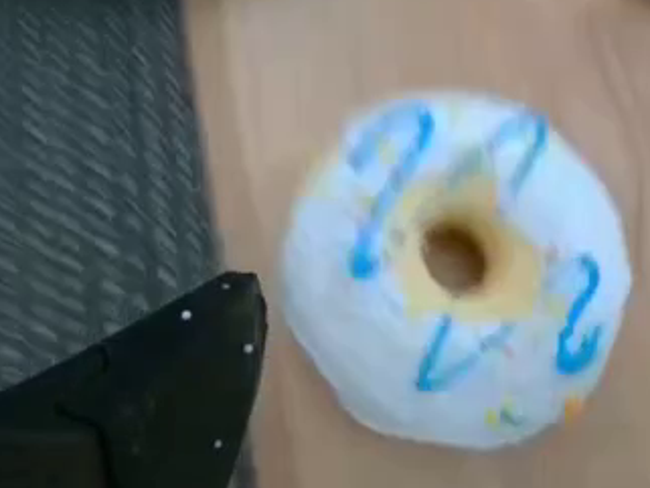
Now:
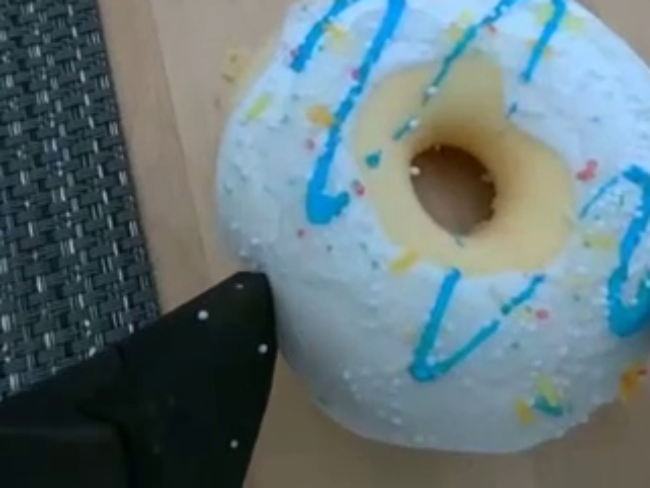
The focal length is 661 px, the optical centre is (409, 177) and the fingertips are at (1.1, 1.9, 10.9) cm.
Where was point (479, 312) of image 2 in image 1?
[466, 347]
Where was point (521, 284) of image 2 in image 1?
[497, 330]
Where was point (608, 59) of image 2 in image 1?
[575, 181]
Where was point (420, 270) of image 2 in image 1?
[426, 314]
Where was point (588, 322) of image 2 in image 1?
[542, 362]
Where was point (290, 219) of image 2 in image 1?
[337, 272]
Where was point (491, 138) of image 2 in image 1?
[485, 226]
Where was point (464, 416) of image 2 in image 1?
[450, 419]
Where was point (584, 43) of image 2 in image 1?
[560, 168]
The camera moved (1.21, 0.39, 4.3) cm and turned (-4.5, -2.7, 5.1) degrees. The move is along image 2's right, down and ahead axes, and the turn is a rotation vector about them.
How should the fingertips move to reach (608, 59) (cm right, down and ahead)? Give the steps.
Match in image 1: (575, 181)
Lens distortion: small
Without the rotation = (575, 181) rotated by (4.5, 2.7, -5.1) degrees = (607, 112)
Shift in y = 112 − 59 = 53 px
Pixels from centre = 112 − 177 = -65 px
Depth = (focal length × move down − pixels from centre × move ahead) / shift = (661 × 0.39 − (-65) × 4.3) / 53 = (257.79 − (-279.5)) / 53 = 537.29 / 53 = 10.1 cm
Right of the camera = (x − centre x) × depth / focal length = (608 − 409) × 10.1 / 661 = 3.0 cm
Down from the camera = (y − centre y) × depth / focal length = (59 − 177) × 10.1 / 661 = -1.8 cm
From the fingertips = (right, down, depth) − fingertips = (3.0, -1.8, 10.1) − (1.1, 1.9, 10.9) = (1.9, -3.7, -0.8) cm
Would the fingertips close on that exact spot? no
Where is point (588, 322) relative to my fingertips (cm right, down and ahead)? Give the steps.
Match in image 1: (542, 362)
Lens distortion: small
Without the rotation = (542, 362) rotated by (4.5, 2.7, -5.1) degrees = (586, 295)
Shift in y = 295 − 322 = -27 px
Pixels from centre = 295 − 177 = 118 px
Depth = (focal length × move down − pixels from centre × move ahead) / shift = (661 × 0.39 − 118 × 4.3) / (-27) = (257.79 − 507.4) / (-27) = -249.61 / (-27) = 9.2 cm
Right of the camera = (x − centre x) × depth / focal length = (588 − 409) × 9.2 / 661 = 2.5 cm
Down from the camera = (y − centre y) × depth / focal length = (322 − 177) × 9.2 / 661 = 2.0 cm
From the fingertips = (right, down, depth) − fingertips = (2.5, 2.0, 9.2) − (1.1, 1.9, 10.9) = (1.4, 0.1, -1.7) cm
Would the fingertips close on that exact spot? yes
